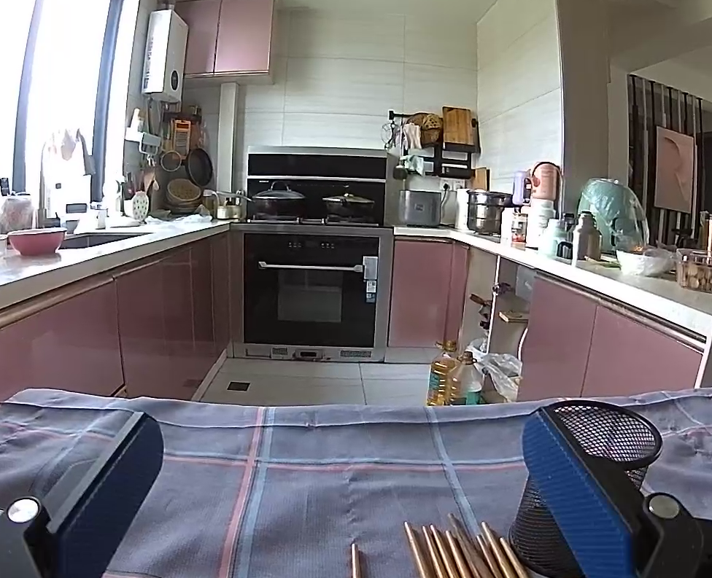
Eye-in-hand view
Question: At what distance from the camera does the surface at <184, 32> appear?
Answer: Roughly 2.35 m.

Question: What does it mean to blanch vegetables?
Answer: Boil briefly, then cool in iced water

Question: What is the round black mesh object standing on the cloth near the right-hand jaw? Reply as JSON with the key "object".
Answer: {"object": "pen holder"}

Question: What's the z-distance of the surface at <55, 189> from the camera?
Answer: Its depth is about 1.40 m.

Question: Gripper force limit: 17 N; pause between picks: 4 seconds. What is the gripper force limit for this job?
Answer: 17 N

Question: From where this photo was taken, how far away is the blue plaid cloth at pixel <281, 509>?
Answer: Maybe 0.30 m.

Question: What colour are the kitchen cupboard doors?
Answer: Dusty pink

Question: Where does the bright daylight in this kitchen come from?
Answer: The window on the left

